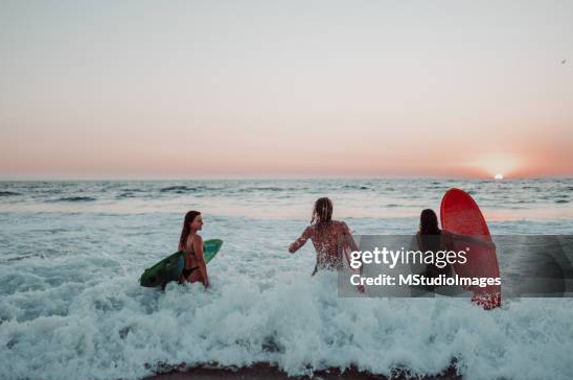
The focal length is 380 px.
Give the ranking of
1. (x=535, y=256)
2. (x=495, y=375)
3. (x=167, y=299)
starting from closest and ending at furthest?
(x=495, y=375)
(x=167, y=299)
(x=535, y=256)

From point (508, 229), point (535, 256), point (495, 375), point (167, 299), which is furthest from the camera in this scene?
point (508, 229)

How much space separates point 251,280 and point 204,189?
35516 millimetres

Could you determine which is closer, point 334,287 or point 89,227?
point 334,287

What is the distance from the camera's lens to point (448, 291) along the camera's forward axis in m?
4.97

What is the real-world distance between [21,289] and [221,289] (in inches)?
124

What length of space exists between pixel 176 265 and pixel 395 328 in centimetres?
291

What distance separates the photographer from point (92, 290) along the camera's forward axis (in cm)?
532

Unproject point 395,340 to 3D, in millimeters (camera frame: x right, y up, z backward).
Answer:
(1150, -1594, -4019)

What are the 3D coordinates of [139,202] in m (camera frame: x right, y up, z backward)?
(-9.67, -0.81, -24.94)

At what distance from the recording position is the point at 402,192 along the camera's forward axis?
33800 millimetres

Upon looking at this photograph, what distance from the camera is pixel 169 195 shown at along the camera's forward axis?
31.6 meters

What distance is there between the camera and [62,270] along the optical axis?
661 centimetres

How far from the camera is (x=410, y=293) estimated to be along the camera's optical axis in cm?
496

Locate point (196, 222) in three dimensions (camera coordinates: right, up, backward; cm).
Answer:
(-123, -45, -517)

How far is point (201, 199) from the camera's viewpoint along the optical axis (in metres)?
27.4

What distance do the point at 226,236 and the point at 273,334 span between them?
23.0ft

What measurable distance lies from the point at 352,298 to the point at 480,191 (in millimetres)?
33108

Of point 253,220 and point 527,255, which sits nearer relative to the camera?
point 527,255

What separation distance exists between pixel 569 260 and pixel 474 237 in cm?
410

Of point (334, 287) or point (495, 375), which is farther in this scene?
point (334, 287)

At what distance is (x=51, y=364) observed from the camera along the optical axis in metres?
3.68

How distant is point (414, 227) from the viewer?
12.9 metres
